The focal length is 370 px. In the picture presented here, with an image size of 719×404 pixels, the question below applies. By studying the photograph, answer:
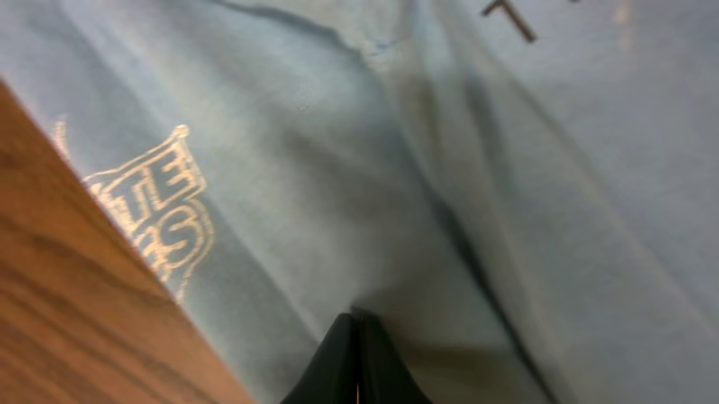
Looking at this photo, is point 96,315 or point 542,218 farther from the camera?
point 96,315

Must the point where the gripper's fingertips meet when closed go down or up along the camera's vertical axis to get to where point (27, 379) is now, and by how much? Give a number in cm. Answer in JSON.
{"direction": "down", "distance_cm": 2.8}

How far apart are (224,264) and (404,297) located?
0.05m

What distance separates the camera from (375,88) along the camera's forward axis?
9.6cm

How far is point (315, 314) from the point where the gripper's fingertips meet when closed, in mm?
15

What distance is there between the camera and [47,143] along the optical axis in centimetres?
11.9

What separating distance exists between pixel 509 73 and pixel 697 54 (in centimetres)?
3.9

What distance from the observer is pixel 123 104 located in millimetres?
110

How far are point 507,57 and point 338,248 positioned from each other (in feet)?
0.22

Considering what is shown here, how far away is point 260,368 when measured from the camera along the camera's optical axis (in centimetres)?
10.6

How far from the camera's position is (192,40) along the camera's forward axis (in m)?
0.10

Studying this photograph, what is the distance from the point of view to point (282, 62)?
0.331 feet

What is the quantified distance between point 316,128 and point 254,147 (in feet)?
0.06

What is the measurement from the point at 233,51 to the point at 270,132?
0.03m

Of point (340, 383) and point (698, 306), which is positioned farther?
point (698, 306)

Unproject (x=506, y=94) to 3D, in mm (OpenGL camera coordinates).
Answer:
(38, 27, -91)

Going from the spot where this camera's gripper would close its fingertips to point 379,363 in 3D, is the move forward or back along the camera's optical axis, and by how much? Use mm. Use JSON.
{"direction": "back", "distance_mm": 29}

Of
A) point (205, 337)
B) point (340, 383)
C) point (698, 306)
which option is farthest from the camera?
point (205, 337)

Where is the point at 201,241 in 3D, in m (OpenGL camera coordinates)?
(-0.045, -0.012, -0.107)

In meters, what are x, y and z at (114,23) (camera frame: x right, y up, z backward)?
(-0.073, 0.054, -0.109)

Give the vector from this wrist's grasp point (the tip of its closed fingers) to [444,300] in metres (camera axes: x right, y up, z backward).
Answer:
(0.024, 0.008, -0.004)

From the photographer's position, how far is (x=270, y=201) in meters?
0.10

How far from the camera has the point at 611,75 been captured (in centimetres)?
8.6

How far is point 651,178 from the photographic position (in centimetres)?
8.7

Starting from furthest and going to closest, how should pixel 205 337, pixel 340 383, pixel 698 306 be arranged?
pixel 205 337 → pixel 698 306 → pixel 340 383
